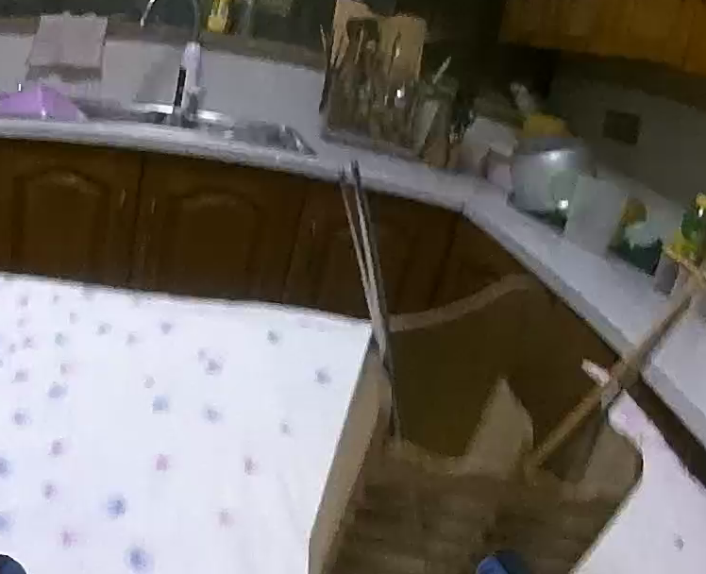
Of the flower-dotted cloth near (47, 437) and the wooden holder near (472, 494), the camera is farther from the flower-dotted cloth.
